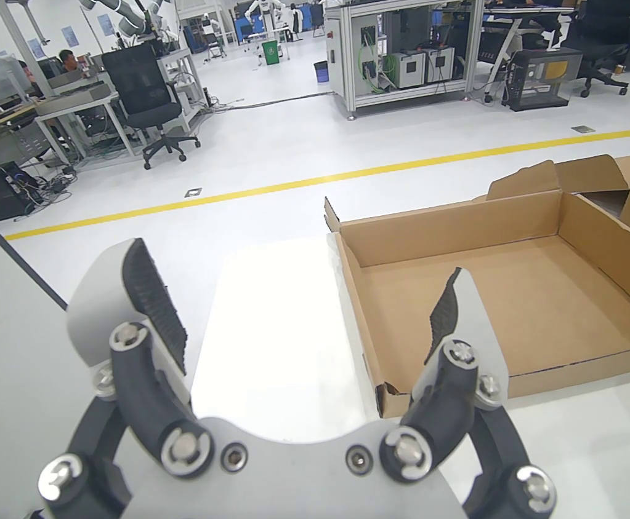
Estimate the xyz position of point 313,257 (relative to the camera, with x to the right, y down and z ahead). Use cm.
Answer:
(-0.3, -0.3, 46.9)

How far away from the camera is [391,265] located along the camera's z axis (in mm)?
429

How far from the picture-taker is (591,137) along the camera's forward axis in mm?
2153

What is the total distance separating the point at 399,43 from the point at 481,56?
859 millimetres

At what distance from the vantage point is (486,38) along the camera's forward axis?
9.373 feet

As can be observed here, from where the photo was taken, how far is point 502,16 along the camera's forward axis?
2.540m

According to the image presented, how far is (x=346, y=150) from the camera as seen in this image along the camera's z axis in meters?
2.444

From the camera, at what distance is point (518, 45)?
8.589 feet

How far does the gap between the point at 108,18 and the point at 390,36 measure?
4159 millimetres

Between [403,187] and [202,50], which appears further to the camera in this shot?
[202,50]

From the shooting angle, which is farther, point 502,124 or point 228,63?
point 228,63

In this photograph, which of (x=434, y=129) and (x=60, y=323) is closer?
(x=60, y=323)

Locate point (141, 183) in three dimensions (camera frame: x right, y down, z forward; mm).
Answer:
(-1571, -691, 2536)

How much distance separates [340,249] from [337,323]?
9.3 centimetres

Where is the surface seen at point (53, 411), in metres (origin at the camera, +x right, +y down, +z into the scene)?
(-0.445, 0.261, 0.453)

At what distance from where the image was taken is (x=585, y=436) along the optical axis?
0.245 metres

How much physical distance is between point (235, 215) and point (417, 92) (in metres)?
2.293

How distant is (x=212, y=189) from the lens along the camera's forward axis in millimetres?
2263

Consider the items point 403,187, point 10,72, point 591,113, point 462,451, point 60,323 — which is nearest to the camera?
point 462,451

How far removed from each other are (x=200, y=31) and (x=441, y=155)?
6273mm

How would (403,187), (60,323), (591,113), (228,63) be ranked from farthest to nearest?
1. (228,63)
2. (591,113)
3. (403,187)
4. (60,323)

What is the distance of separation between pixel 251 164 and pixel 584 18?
10.428 feet

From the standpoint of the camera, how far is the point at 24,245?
203.0 centimetres
